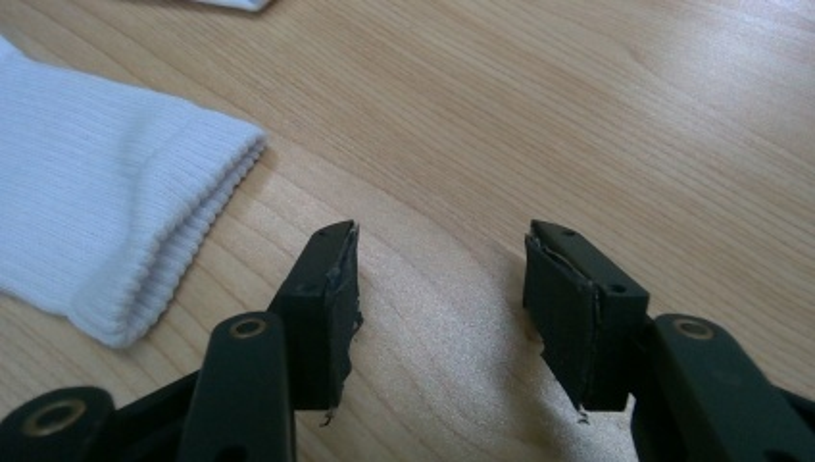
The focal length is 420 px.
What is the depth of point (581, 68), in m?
0.15
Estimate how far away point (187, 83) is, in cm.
14.5
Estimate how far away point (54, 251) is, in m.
0.11
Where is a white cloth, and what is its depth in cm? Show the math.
Position in the image: (125, 162)
Edge pixels: (56, 312), (133, 86)
Span in the image = sqrt((133 - 56)^2 + (312 - 86)^2) = 239 px
Actual span ≈ 7.3 cm
Distance from the camera = focal length * actual span / span in the image = 420 * 7.3 / 239 = 12.8 cm
